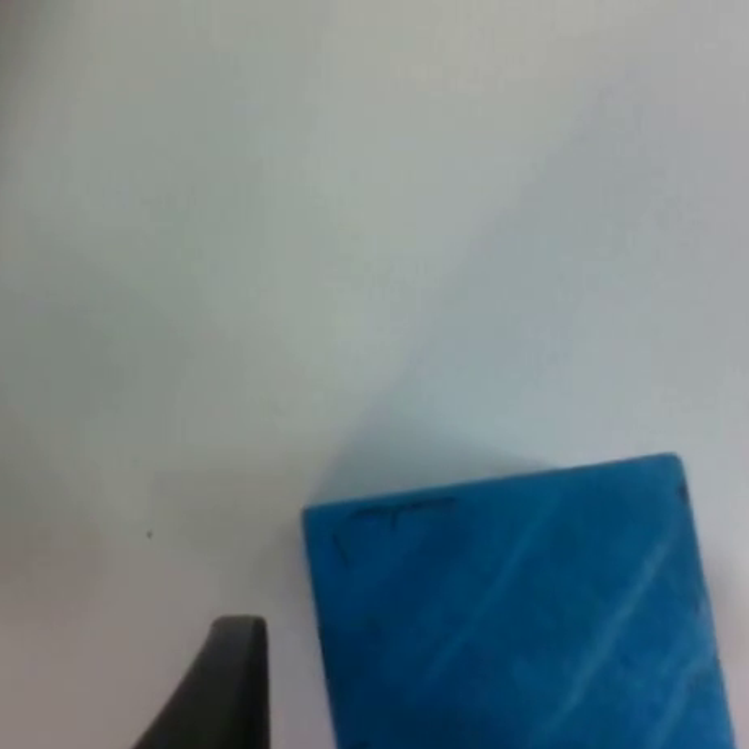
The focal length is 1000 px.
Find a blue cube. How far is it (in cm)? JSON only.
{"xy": [524, 627], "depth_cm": 12.3}
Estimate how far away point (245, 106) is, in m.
0.179
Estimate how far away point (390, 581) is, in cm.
12.4
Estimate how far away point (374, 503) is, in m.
0.125
